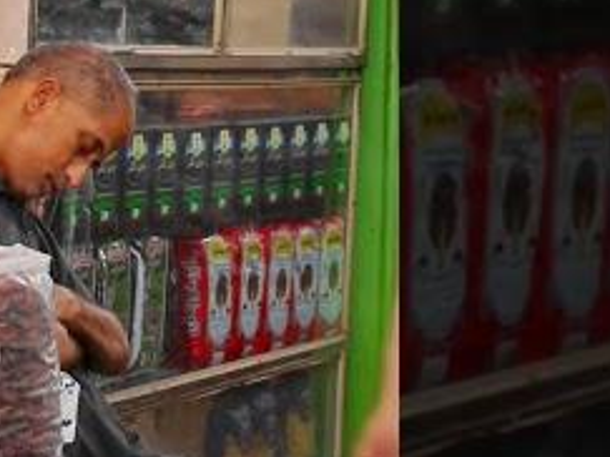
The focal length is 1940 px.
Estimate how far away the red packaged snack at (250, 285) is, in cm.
401.6
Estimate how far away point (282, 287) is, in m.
4.125
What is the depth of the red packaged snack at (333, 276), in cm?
432.0
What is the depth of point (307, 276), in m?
4.219
